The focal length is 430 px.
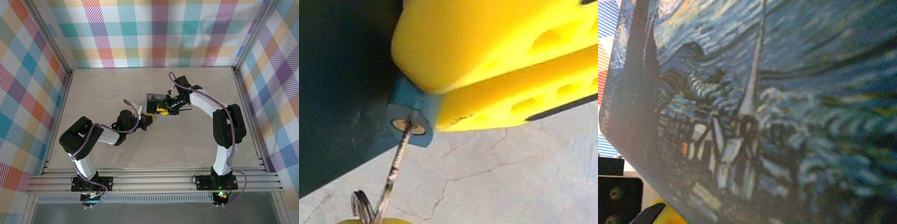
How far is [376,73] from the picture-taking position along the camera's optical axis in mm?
97

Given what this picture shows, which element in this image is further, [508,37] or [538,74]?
[538,74]

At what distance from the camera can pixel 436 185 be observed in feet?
0.83

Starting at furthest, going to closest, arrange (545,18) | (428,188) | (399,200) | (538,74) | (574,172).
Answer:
(574,172)
(428,188)
(399,200)
(538,74)
(545,18)

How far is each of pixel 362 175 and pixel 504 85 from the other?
137 millimetres

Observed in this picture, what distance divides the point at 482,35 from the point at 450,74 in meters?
0.01

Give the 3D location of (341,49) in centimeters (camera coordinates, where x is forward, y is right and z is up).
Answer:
(8.2, -2.1, 1.2)

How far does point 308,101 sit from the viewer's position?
0.255ft

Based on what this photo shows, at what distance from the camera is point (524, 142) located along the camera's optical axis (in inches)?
13.72

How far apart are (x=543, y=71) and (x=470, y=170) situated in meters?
0.18

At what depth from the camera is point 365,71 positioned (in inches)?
3.63

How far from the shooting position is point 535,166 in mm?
336

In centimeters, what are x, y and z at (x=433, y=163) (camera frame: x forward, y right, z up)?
(26.4, -1.0, -3.1)

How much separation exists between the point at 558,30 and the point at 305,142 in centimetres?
5.4

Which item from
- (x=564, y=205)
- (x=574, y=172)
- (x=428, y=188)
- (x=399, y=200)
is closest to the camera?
(x=399, y=200)

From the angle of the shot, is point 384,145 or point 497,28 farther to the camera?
point 384,145

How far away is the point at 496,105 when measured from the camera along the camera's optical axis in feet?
0.35

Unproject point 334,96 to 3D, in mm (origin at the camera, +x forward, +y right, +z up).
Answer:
(85, -23, 3)

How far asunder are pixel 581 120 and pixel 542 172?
0.12 m

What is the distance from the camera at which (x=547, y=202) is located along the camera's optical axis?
0.32m

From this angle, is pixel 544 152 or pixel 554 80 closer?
pixel 554 80

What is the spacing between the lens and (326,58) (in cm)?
7.8
